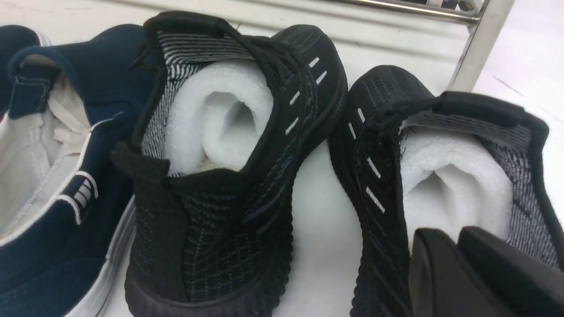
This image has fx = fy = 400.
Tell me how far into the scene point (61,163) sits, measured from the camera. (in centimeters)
27 cm
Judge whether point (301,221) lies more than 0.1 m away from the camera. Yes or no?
yes
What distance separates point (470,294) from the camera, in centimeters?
8 cm
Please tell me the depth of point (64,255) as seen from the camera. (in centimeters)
19 cm
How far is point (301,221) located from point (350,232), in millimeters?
34 mm
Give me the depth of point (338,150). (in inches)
12 in
